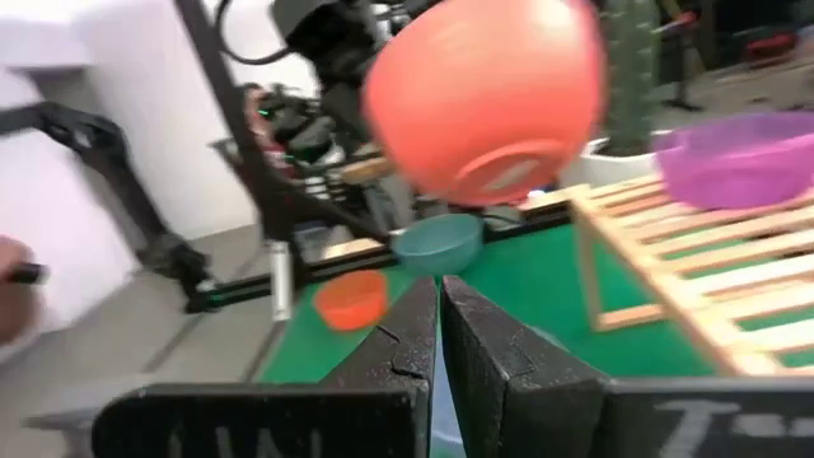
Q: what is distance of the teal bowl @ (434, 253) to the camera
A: 0.616m
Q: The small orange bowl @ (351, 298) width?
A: 0.107m
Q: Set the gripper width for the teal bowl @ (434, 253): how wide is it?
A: 0.142m
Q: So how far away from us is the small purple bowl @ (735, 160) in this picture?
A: 0.295m
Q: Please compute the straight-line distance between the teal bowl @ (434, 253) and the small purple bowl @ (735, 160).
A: 0.385m
